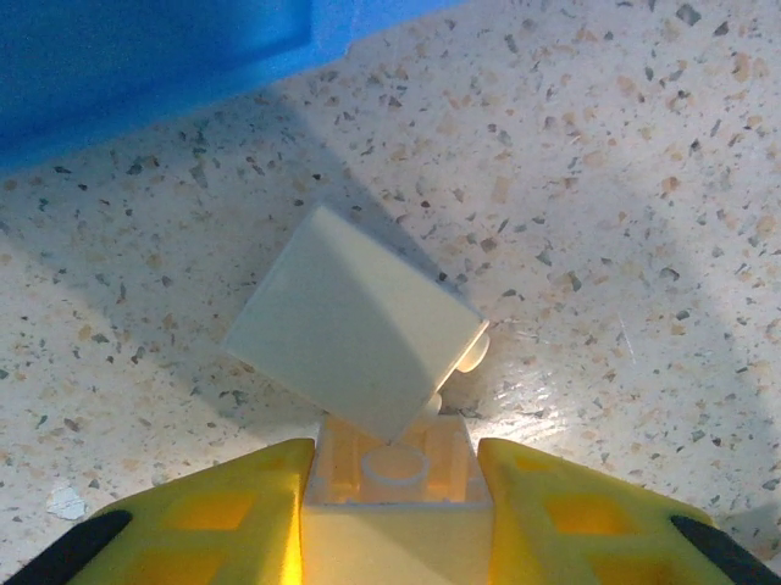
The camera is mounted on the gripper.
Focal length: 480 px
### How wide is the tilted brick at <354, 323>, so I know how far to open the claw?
3.7 cm

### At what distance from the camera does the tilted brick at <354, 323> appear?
8.5 cm

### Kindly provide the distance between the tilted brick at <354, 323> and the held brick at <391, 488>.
2.9 cm

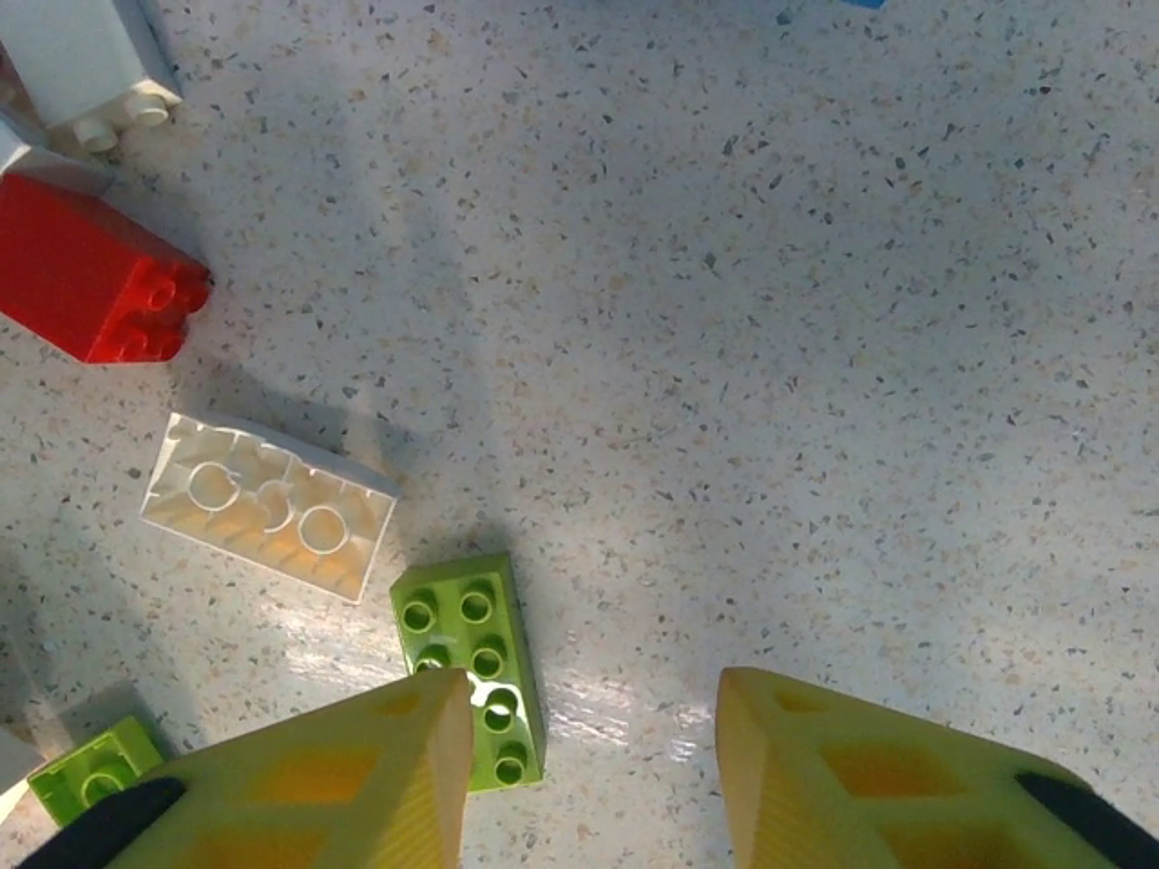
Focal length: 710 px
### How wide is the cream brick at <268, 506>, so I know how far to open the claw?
3.4 cm

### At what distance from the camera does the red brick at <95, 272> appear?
17.3 cm

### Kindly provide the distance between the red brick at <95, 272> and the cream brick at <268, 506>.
7.1 cm

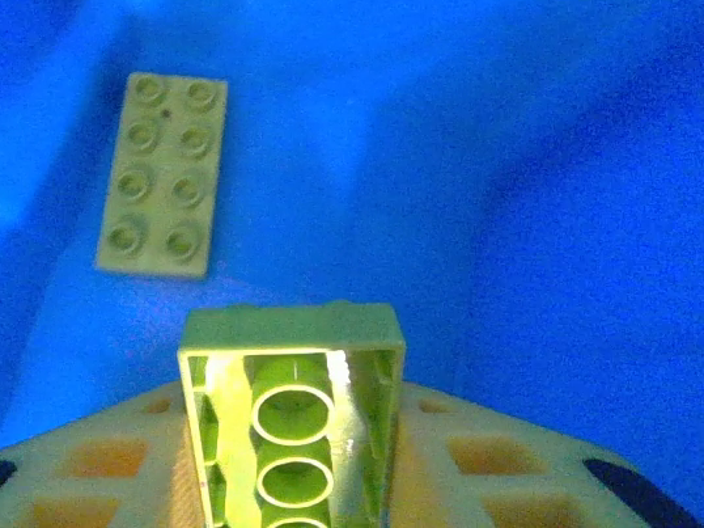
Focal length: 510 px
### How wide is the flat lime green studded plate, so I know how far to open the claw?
3.2 cm

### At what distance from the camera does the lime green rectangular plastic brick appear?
8.3 cm

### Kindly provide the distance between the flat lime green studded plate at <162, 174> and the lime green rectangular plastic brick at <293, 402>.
9.5 cm

